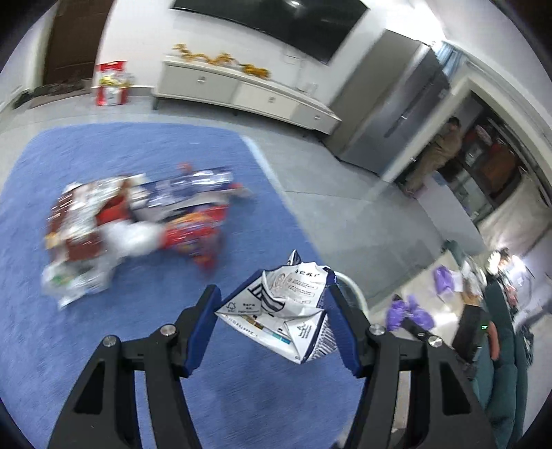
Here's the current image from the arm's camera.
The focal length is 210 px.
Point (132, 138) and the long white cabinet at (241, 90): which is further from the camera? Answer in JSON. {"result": "long white cabinet at (241, 90)"}
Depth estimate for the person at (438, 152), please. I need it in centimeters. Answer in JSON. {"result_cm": 229.6}
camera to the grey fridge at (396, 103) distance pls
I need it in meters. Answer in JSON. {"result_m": 1.589}
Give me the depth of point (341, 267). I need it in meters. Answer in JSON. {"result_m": 1.130}
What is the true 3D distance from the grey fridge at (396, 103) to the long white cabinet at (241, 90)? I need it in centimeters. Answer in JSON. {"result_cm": 153.1}
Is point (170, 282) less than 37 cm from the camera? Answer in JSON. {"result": true}
